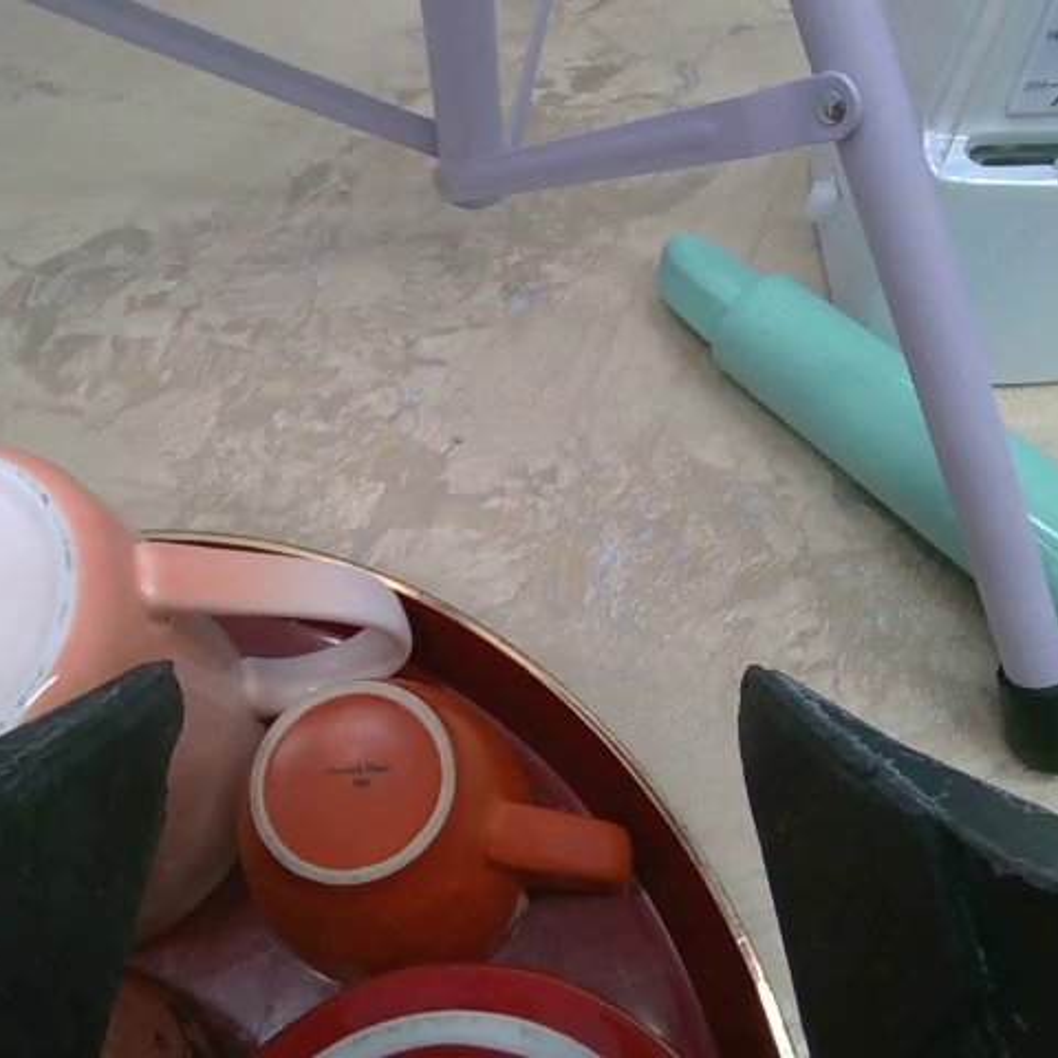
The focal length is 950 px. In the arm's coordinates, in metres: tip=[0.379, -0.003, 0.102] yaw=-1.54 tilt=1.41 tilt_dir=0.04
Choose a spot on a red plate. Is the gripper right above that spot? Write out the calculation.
Red plate: pixel (470, 1012)
Going straight down, the gripper lands at: (481, 761)
Error right in the picture ≈ 0.003 m
Error up in the picture ≈ -0.045 m
Picture right, in the arm's axes = (cos(yaw), sin(yaw)) = (cos(-1.54), sin(-1.54)) = (0.031, -1.000)
Picture up, in the arm's axes = (-sin(yaw), cos(yaw)) = (1.000, 0.031)
Move = error right × picture right + error up × picture up = 0.003 × (0.031, -1.000) + (-0.045) × (1.000, 0.031) = (-0.045, -0.004) m
Target = tip + move = (0.379, -0.003) + (-0.045, -0.004) = (0.334, -0.007) m
Length of the move = √((-0.045)² + (-0.004)²) = 0.045 m
Lined up (within 0.02 m)? 0.045 ≥ 0.02, so no
